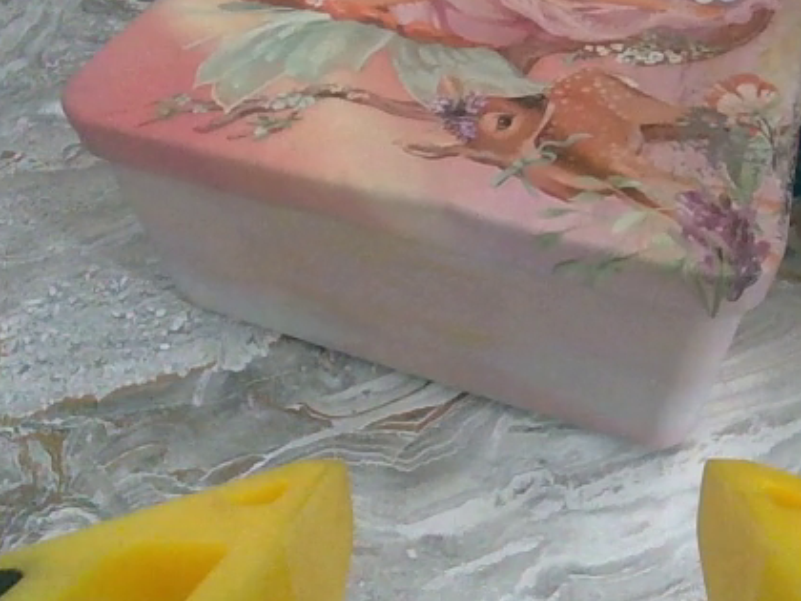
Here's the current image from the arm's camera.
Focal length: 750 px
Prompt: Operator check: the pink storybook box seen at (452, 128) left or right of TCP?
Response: left

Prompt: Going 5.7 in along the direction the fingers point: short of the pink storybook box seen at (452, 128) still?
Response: no

